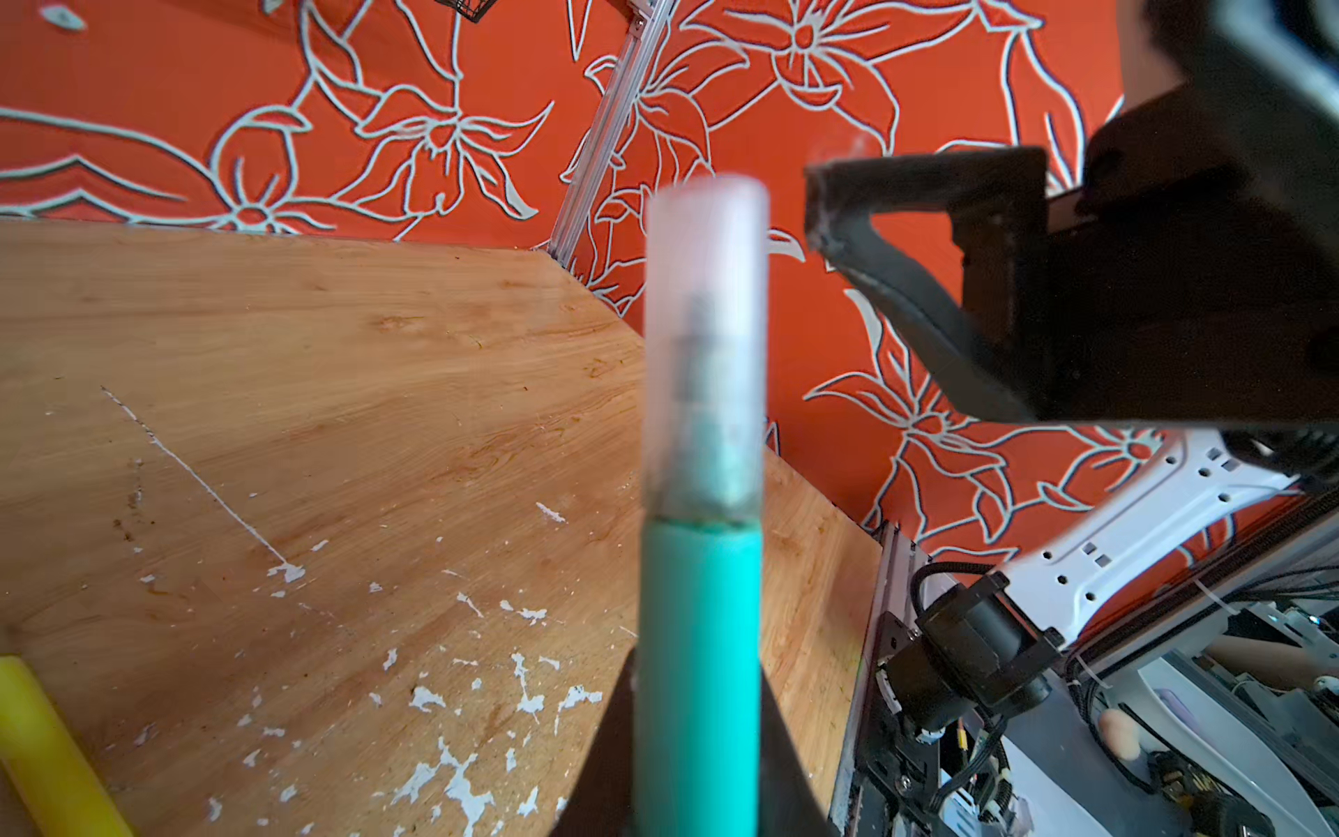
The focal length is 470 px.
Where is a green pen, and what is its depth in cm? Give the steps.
Pixel: (694, 719)
Edge pixels: (645, 505), (761, 508)
Size in pixels = √((761 - 645)² + (508 - 505)²) = 116 px
Physical size ≈ 1.3 cm
Depth = focal length · physical size / size in pixels = 470 · 1.3 / 116 = 5.3 cm
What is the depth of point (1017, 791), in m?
0.435
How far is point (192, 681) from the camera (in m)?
0.222
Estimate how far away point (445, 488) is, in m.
0.369
